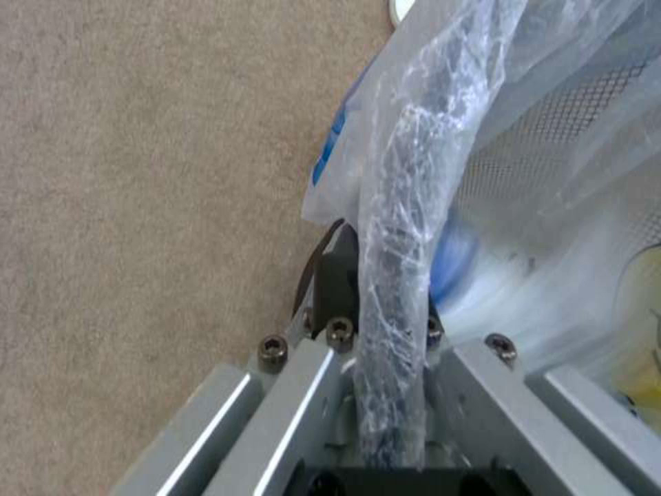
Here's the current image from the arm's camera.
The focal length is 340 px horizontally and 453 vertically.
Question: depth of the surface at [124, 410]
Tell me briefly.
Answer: About 32.1 centimetres.

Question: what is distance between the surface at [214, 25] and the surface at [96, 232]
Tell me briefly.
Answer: Close to 22.6 centimetres.

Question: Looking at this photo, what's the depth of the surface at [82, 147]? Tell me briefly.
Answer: 34.1 centimetres.

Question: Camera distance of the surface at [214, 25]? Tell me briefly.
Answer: Looks like 40.5 centimetres.

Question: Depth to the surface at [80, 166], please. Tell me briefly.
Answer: About 33.8 centimetres from the camera.

